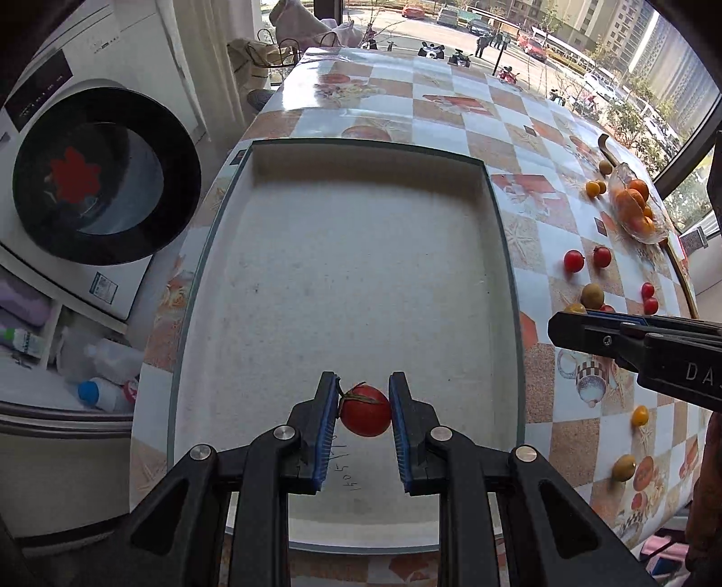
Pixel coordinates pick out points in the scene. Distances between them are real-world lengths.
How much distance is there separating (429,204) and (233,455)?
0.741 feet

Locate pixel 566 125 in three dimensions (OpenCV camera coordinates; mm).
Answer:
(375, -338, 325)

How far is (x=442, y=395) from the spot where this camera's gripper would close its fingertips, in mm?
70

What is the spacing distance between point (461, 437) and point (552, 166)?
370 mm

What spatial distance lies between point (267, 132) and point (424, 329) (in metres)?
0.271

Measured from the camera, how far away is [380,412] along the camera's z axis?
4.30 inches

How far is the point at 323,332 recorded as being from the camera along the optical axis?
181 millimetres

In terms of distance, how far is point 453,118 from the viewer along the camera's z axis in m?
0.283

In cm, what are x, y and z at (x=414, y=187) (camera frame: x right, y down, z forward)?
(4.5, -10.8, 22.9)

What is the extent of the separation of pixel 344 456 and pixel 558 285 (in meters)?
0.227

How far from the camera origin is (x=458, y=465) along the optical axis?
6.5 cm

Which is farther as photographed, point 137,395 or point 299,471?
point 137,395

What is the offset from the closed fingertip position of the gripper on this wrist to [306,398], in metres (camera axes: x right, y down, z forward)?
(-0.036, 0.021, 0.035)

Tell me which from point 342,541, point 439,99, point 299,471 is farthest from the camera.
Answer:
point 439,99

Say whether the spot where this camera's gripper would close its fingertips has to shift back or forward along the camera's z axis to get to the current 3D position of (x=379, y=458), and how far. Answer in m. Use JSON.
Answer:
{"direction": "forward", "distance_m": 0.025}

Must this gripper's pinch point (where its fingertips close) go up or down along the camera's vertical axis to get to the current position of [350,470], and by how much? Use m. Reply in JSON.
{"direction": "down", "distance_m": 0.066}

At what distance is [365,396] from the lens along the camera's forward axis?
0.366 feet

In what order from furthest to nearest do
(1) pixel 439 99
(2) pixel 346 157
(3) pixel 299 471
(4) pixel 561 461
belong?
1. (1) pixel 439 99
2. (2) pixel 346 157
3. (4) pixel 561 461
4. (3) pixel 299 471

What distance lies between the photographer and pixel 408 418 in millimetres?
89

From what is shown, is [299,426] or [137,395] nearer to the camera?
[299,426]

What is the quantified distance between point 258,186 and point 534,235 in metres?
0.262

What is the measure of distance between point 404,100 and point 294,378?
0.356 m

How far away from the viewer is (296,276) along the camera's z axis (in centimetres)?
19.3

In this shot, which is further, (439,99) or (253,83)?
(253,83)

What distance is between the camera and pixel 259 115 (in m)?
0.273

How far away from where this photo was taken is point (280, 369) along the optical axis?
171 mm

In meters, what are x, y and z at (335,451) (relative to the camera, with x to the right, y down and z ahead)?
(-0.017, 0.088, 0.155)
